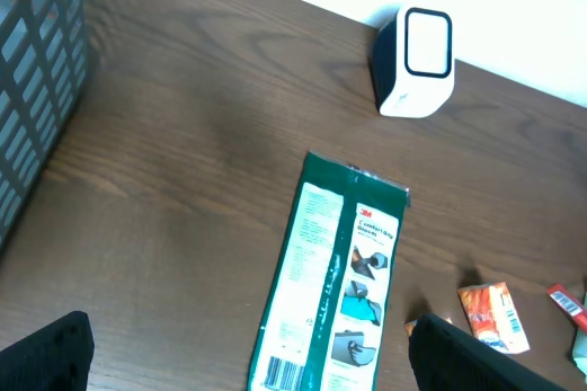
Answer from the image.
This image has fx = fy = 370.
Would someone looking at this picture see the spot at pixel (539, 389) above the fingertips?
No.
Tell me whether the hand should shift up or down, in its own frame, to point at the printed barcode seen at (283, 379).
Move the gripper down.
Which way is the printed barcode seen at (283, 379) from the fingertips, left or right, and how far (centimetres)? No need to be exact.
3cm to the right.
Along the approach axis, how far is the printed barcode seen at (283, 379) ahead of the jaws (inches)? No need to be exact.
7in more.
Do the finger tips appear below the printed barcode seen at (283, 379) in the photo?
No.
